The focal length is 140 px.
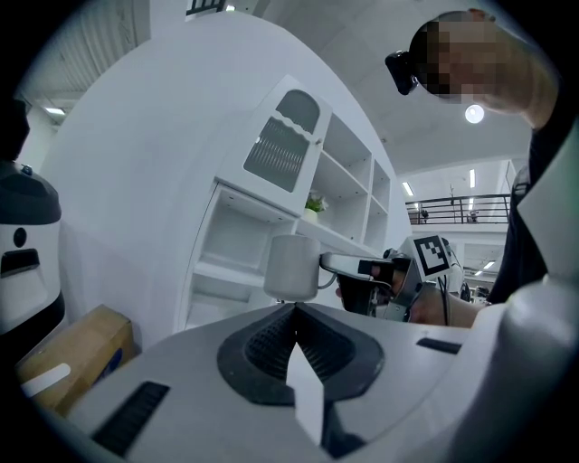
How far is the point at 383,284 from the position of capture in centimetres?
16.3

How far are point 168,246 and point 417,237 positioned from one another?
733mm

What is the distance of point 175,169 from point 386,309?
2.609ft

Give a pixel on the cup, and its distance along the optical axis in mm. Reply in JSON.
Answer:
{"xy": [292, 268], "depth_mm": 196}

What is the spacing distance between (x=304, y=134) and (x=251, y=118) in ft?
0.700

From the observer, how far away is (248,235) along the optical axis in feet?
2.018

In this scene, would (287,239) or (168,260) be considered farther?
(168,260)

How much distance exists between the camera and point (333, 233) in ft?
1.865

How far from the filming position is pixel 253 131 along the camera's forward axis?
37.8 cm

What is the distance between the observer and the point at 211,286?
0.533 m

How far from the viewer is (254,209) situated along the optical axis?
0.475 m

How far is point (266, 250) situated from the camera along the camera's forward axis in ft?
2.016

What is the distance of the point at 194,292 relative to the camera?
49.2cm

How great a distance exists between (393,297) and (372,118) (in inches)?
219.45

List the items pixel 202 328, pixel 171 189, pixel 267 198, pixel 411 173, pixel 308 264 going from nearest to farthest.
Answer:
1. pixel 202 328
2. pixel 308 264
3. pixel 267 198
4. pixel 171 189
5. pixel 411 173

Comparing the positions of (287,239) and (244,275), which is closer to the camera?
(287,239)

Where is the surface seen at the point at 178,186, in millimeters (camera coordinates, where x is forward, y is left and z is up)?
(461, 470, 193)

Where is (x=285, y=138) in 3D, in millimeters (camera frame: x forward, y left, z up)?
(438, 20, 342)
